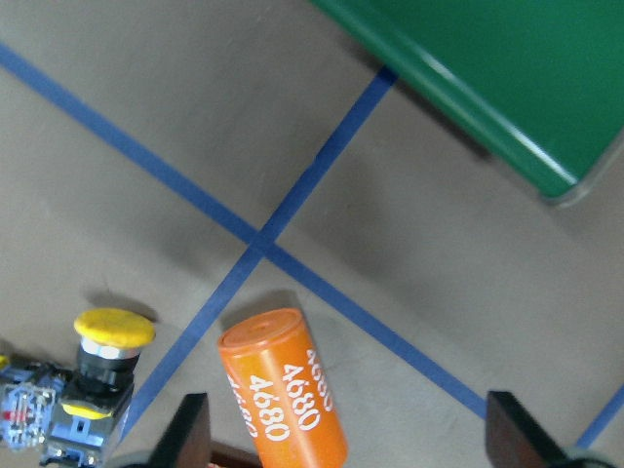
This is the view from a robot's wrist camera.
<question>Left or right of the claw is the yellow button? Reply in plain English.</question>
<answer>Left, no doubt.</answer>
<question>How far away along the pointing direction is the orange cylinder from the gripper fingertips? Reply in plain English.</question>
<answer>Close to 0.052 meters.</answer>
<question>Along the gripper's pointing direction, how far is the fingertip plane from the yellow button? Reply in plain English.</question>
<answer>Roughly 0.051 meters ahead of the tips.</answer>
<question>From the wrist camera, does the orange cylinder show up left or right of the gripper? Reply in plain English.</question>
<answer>The orange cylinder? left.</answer>
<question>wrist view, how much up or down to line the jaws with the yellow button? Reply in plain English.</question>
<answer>Just 0.003 meters up.</answer>
